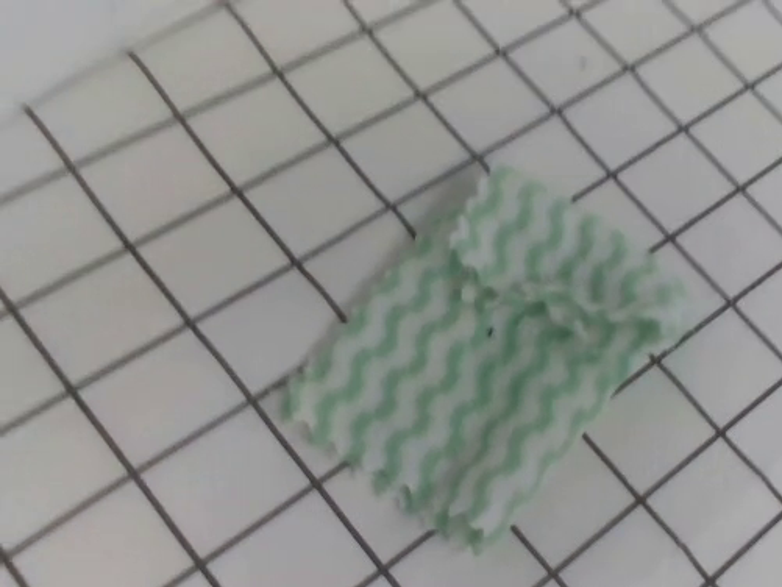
Prompt: Could you tell me the width of the cloth located at (479,358)? No need to be exact.
Response: 10 cm

Prompt: camera to the cloth located at (479,358) distance pls
No need to be exact.
Response: 37 cm

